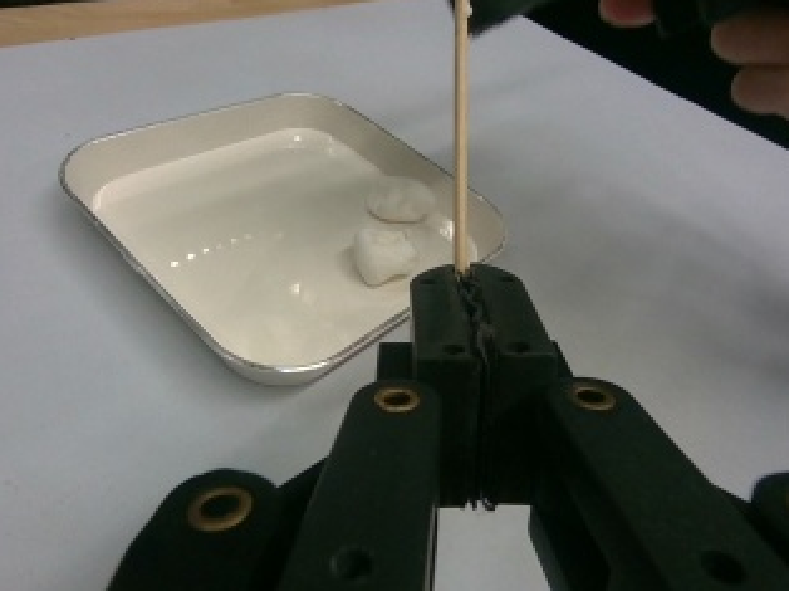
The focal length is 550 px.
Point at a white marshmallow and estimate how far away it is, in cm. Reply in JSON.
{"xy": [385, 252], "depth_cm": 22.9}
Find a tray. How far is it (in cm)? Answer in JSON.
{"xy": [219, 192], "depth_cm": 25.3}
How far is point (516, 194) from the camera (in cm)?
31.2
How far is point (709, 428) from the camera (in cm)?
22.2
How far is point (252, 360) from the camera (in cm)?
19.4
